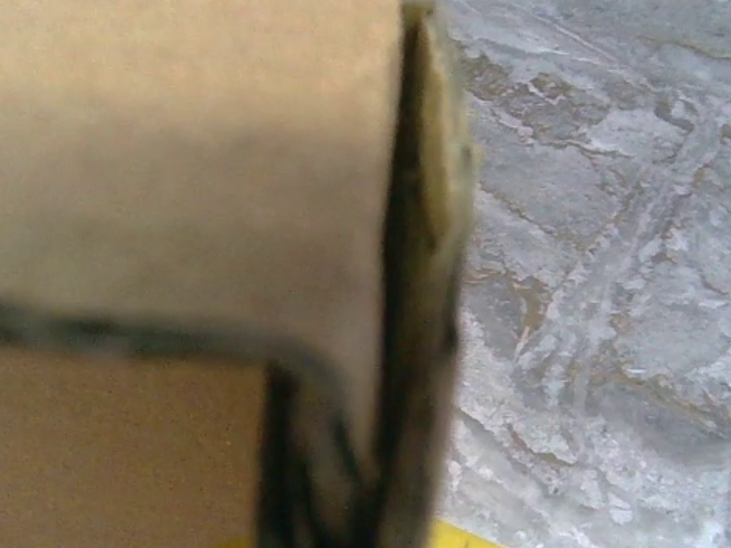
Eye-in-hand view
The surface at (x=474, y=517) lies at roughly 12.9 in from the camera.
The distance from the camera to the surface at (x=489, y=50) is 15.5 in.
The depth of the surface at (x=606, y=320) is 13.8 in.
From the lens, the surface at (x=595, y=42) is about 15.4 in away.
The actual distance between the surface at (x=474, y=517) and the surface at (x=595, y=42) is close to 11.7 in.
